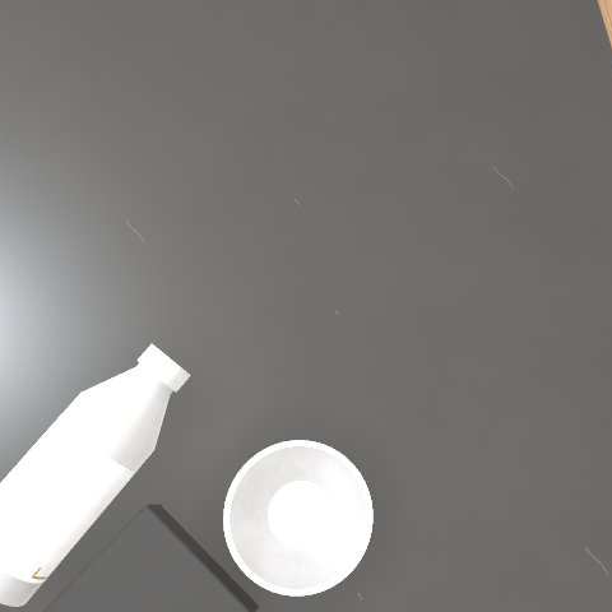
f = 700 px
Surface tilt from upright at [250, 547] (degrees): 31
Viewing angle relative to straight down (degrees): 15
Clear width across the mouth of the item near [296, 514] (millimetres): 77
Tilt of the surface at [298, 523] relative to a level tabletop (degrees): 0
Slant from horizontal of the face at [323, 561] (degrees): 55
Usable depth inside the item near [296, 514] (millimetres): 30
